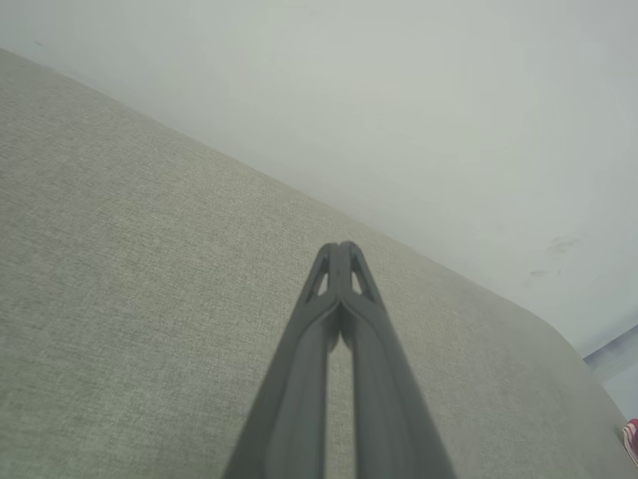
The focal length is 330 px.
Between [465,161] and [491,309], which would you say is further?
[465,161]

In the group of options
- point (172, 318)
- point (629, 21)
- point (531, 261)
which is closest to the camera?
point (172, 318)

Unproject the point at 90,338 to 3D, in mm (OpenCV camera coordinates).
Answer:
(-121, 53, 183)

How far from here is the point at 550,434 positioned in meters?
0.32

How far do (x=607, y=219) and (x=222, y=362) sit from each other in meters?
0.89

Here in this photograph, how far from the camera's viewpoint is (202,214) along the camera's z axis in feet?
0.97

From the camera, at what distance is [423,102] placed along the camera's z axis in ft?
1.80

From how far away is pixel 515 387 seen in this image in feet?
1.14

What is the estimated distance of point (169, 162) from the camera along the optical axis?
33.2 centimetres

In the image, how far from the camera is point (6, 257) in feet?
0.62

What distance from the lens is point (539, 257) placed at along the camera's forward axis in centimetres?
76.2

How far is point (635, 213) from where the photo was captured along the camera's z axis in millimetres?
675

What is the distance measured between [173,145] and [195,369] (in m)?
0.26

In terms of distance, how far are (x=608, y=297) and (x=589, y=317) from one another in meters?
0.09

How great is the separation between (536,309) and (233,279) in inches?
37.28

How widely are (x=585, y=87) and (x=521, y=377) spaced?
521 millimetres

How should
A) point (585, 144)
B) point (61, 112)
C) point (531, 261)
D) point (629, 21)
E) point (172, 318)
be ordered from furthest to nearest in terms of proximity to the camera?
1. point (531, 261)
2. point (585, 144)
3. point (629, 21)
4. point (61, 112)
5. point (172, 318)

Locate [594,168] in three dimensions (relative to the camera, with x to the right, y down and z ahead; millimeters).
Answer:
(577, -148, 612)

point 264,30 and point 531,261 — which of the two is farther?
point 531,261

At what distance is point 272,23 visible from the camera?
0.49 m

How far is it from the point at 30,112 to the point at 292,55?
36.0 cm

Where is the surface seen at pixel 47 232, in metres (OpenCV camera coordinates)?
(-0.167, -0.004, 0.212)

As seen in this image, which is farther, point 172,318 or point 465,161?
point 465,161
